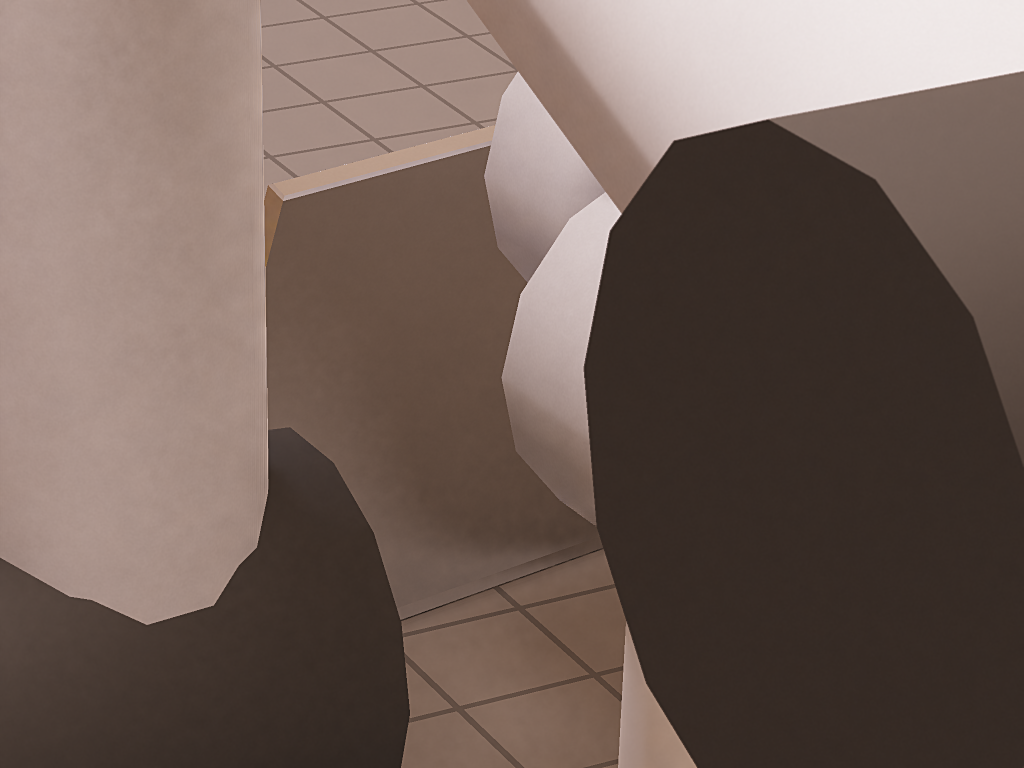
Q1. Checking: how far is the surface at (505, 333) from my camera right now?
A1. around 123.5 cm

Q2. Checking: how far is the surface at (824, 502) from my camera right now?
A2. around 50.7 cm

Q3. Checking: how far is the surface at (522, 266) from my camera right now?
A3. around 110.1 cm

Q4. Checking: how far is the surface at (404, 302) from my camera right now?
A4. around 118.8 cm

